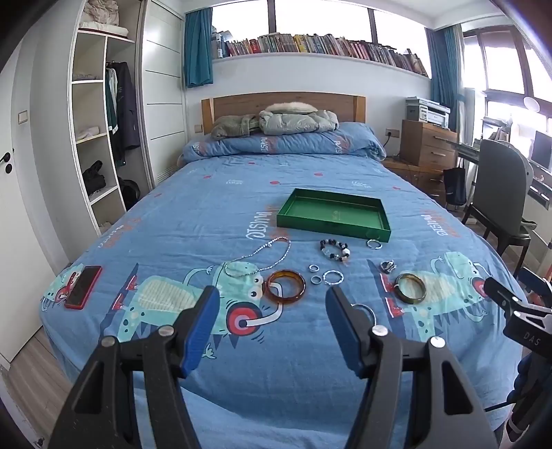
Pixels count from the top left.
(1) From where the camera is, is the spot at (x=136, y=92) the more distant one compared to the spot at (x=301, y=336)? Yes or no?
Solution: Yes
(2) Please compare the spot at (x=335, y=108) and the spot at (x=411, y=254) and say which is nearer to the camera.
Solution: The spot at (x=411, y=254)
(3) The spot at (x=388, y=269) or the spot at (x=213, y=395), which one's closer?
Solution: The spot at (x=213, y=395)
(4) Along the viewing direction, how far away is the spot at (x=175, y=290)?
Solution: Approximately 38.9 centimeters
